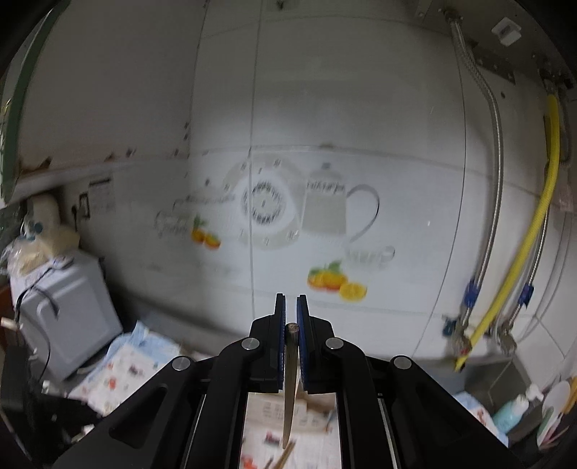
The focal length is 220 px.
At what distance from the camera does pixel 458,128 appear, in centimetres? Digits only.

21.9

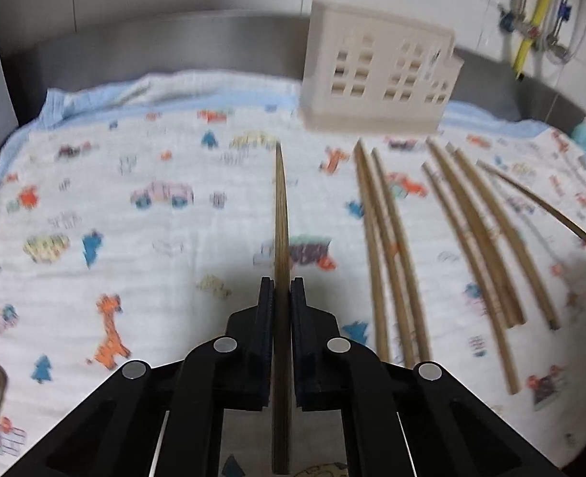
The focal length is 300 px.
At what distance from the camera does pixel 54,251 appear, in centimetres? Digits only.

17.0

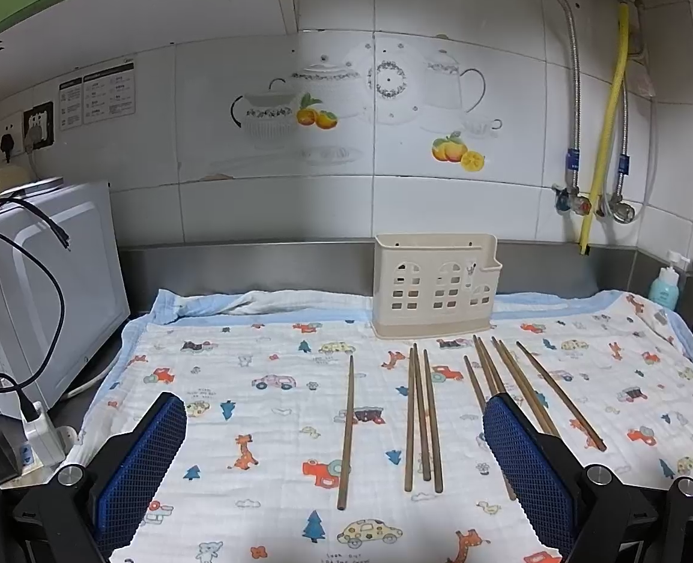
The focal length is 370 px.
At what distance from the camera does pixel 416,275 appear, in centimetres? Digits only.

50.4

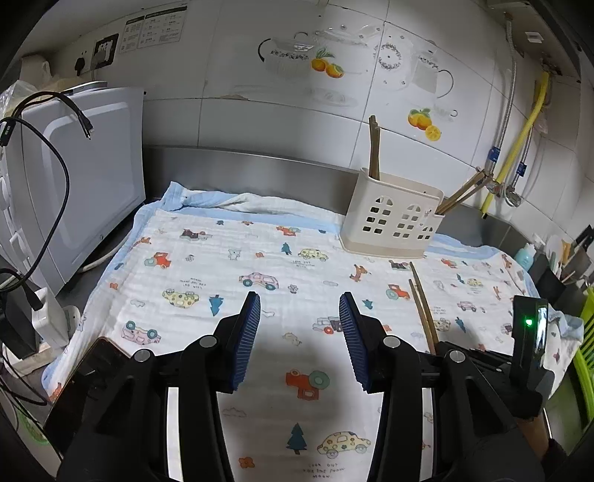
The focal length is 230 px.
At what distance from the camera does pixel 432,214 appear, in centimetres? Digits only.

37.1

